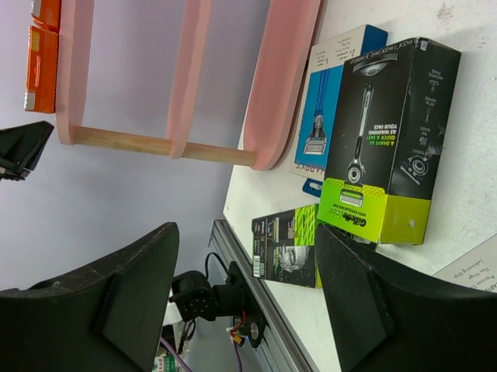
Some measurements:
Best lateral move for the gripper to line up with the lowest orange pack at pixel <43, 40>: left.
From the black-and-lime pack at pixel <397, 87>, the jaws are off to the left as seen in the photo.
